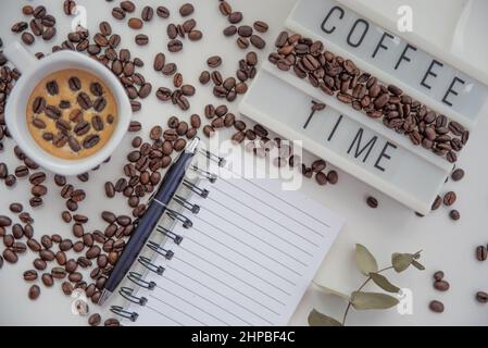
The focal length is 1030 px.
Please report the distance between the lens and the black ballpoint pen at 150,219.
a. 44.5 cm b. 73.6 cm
b. 73.6 cm
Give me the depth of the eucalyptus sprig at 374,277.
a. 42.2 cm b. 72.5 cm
b. 72.5 cm
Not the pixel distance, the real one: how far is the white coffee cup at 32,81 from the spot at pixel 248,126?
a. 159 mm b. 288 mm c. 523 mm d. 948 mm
a. 159 mm
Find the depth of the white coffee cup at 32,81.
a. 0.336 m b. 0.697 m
b. 0.697 m
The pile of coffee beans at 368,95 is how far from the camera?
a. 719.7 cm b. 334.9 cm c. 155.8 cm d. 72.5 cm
d. 72.5 cm
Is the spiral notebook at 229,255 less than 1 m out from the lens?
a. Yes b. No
a. Yes
